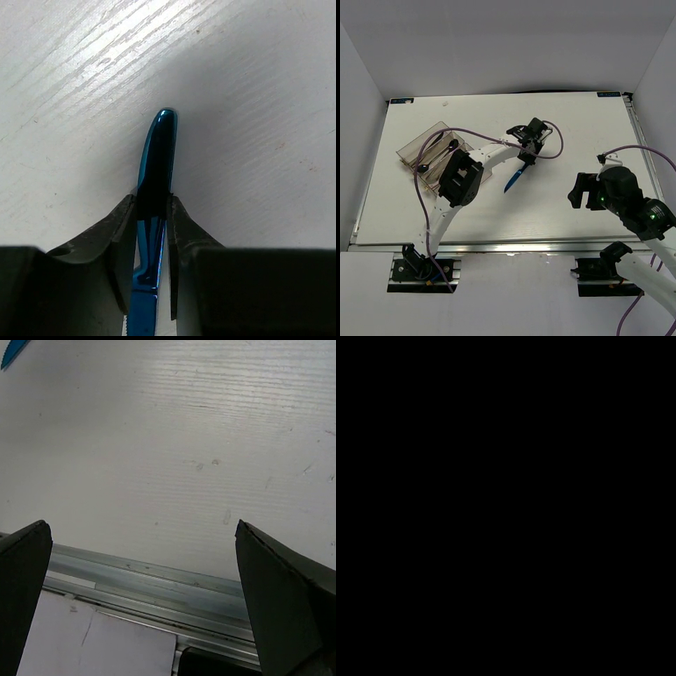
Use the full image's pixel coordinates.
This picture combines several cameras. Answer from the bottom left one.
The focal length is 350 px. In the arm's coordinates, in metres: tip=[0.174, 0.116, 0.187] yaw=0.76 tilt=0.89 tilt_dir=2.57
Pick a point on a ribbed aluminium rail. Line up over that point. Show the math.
Ribbed aluminium rail: pixel (139, 578)
Spot straight below the gripper: (203, 503)
Error right in the image ≈ -0.063 m
Error up in the image ≈ -0.078 m
Image right, in the arm's axes = (cos(yaw), sin(yaw)) = (cos(0.76), sin(0.76)) = (0.725, 0.689)
Image up, in the arm's axes = (-sin(yaw), cos(yaw)) = (-0.689, 0.725)
Move = error right × image right + error up × image up = -0.063 × (0.725, 0.689) + (-0.078) × (-0.689, 0.725) = (0.008, -0.100) m
Goal = tip + move = (0.174, 0.116) + (0.008, -0.100) = (0.182, 0.016) m
Distance to move = √(0.008² + (-0.100)²) = 0.100 m
Already lined up (within 0.02 m)? 0.100 ≥ 0.02, so no
